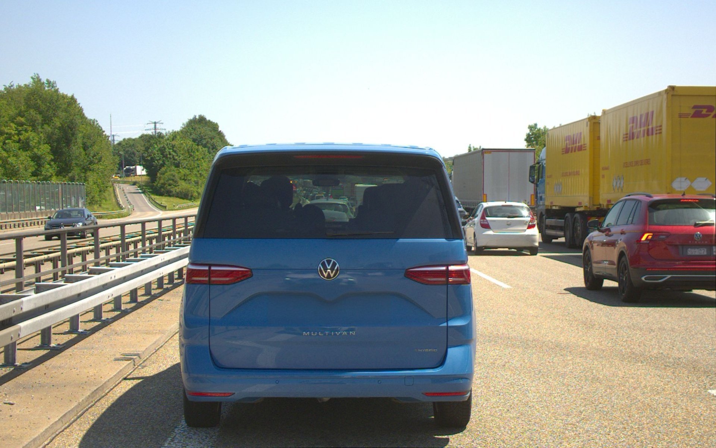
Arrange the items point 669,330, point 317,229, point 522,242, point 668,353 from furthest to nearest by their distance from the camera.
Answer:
point 522,242
point 669,330
point 668,353
point 317,229

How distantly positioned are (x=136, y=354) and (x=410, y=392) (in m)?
4.81

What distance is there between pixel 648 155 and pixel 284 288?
24893 millimetres

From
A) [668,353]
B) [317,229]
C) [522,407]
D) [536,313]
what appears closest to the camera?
[317,229]

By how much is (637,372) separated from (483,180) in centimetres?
5422

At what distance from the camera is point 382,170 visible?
25.4 ft

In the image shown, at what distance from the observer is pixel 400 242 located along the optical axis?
7.70 m

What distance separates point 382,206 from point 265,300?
0.91 m

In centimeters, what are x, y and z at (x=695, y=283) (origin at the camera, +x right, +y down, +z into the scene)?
(486, 90, 1827)

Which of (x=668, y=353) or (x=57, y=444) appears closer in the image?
(x=57, y=444)

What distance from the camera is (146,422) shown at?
8775 mm

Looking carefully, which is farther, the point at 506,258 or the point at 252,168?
the point at 506,258

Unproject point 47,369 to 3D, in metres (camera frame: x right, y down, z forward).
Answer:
(-2.58, 1.25, 10.73)

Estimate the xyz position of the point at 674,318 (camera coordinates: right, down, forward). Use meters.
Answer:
(4.12, 1.27, 16.48)

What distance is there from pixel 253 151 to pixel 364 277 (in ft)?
3.46

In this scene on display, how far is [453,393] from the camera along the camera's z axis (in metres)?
7.69

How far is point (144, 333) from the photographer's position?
1354 cm

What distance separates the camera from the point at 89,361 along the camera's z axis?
11.4 meters

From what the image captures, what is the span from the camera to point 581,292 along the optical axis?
822 inches

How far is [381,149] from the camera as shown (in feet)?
27.4

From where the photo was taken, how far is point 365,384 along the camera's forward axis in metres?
7.60

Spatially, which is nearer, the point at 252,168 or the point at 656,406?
the point at 252,168

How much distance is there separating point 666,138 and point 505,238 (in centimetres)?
661
